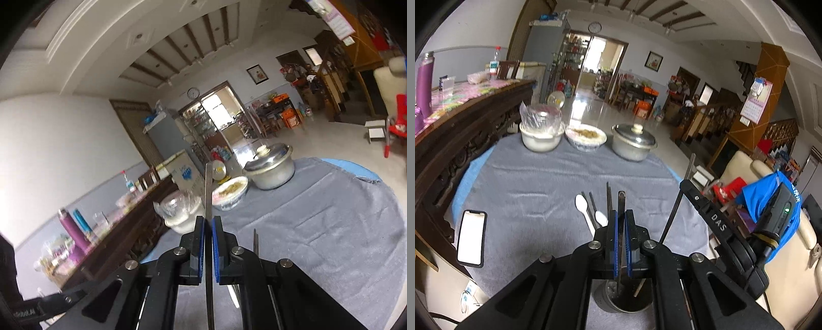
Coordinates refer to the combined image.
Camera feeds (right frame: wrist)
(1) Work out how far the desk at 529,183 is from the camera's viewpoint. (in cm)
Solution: Approximately 39.9 centimetres.
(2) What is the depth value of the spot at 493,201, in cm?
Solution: It's roughly 30.3 centimetres from the lens.
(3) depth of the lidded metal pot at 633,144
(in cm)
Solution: It's roughly 61.2 centimetres from the lens.
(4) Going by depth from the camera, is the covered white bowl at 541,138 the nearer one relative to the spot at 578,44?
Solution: Yes
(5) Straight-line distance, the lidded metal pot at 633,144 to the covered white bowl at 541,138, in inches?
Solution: I'd say 13.7 inches.
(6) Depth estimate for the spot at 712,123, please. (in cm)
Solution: 302.6 centimetres, roughly.
